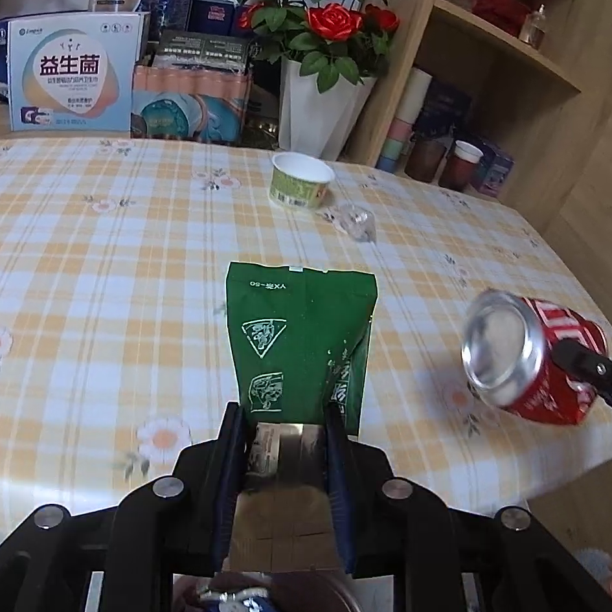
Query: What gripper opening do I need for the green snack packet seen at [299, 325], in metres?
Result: 0.041 metres.
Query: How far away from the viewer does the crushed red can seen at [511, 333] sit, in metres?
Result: 0.186 metres.
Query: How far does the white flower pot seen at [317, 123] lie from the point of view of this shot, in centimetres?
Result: 65.2 centimetres.
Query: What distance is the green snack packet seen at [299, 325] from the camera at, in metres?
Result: 0.109 metres.
